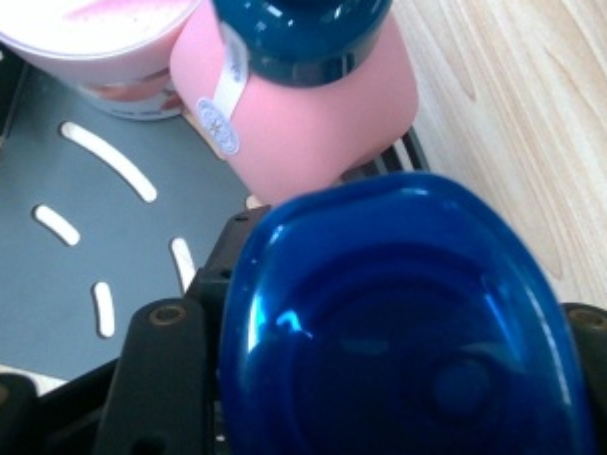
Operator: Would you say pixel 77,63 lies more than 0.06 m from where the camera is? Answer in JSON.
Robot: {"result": true}
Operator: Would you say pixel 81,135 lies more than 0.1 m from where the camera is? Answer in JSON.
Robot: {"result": true}
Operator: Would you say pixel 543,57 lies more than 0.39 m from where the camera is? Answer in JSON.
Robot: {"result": false}
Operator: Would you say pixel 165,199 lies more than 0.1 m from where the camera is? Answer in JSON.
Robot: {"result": true}
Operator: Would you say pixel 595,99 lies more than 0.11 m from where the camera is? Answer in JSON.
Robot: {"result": true}
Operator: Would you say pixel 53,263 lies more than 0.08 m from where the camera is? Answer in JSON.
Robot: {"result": true}
